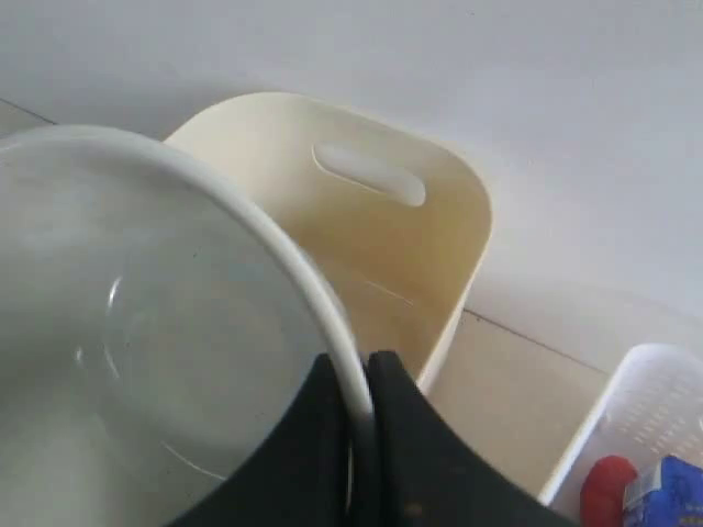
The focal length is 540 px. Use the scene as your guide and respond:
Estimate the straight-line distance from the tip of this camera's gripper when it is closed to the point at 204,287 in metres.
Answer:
0.052

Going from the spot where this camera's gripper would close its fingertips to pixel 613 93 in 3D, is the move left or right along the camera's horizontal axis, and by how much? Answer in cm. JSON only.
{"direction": "right", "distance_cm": 10.5}

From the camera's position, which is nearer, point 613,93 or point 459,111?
point 613,93

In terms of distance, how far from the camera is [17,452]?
139mm

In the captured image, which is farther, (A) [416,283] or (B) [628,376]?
(A) [416,283]

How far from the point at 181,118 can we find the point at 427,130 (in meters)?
0.208

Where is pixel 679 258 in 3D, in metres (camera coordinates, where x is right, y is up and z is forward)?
(0.157, -0.008, 0.260)

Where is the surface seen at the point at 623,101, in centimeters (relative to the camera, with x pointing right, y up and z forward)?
(11.1, 5.7, 22.1)

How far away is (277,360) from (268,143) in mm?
215

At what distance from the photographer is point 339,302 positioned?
0.386 meters

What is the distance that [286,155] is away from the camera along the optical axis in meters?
0.339

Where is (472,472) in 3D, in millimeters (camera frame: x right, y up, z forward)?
(16, -31, 72)

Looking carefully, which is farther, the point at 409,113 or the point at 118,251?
the point at 409,113

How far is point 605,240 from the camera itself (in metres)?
0.276

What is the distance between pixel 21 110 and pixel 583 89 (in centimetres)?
53.8

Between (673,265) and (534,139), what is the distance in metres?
0.092

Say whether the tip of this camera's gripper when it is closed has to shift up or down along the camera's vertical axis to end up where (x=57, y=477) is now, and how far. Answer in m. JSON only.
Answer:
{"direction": "down", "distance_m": 0.027}

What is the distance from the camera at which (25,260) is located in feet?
0.449

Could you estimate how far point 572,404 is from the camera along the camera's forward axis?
0.338 metres

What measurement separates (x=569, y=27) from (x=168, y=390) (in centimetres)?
19.4

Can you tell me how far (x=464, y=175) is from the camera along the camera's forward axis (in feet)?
0.878

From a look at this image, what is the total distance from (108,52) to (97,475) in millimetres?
341

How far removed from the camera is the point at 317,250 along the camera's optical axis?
395mm

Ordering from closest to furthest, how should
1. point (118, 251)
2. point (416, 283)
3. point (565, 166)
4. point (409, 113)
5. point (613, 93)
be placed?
point (118, 251), point (613, 93), point (565, 166), point (409, 113), point (416, 283)

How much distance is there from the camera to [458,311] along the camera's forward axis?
0.226 metres

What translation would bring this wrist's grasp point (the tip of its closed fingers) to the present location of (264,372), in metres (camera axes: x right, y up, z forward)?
(-0.024, -0.001, 0.024)

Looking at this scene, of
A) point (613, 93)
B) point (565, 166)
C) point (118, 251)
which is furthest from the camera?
point (565, 166)
